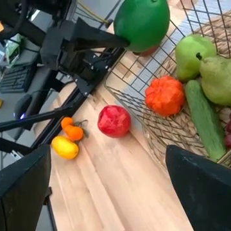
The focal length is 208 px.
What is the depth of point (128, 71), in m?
0.604
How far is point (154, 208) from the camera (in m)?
0.396
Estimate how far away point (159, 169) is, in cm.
41.9
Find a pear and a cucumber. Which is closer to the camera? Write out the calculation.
Pear: pixel (228, 79), depth ≈ 30.7 cm
Cucumber: pixel (204, 118), depth ≈ 34.1 cm
Comparison: 30.7 < 34.1
Closer: pear
